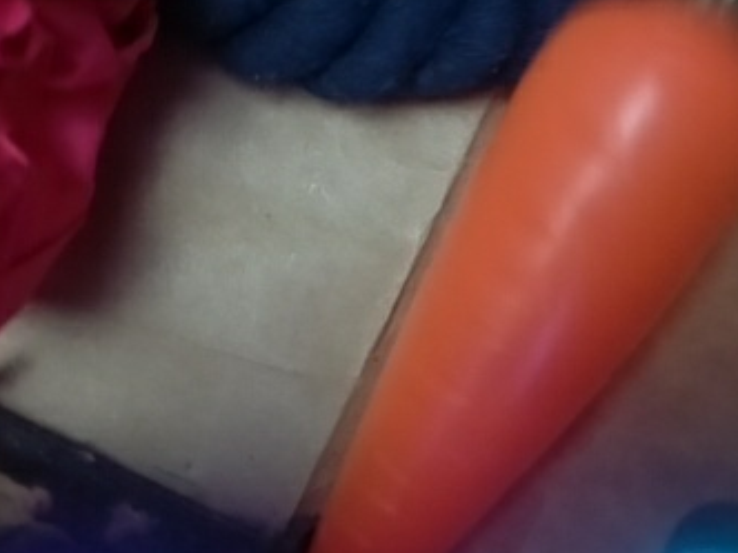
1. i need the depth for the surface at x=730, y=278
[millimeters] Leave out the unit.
105
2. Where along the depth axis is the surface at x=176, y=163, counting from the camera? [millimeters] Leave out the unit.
104
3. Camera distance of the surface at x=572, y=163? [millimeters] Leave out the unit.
85
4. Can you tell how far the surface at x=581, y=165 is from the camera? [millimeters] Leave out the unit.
84
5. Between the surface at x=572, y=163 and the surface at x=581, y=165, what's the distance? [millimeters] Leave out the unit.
1
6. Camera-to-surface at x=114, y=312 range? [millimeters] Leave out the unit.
102
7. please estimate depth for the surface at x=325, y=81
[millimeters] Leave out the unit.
97
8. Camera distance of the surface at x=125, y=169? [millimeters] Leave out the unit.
103
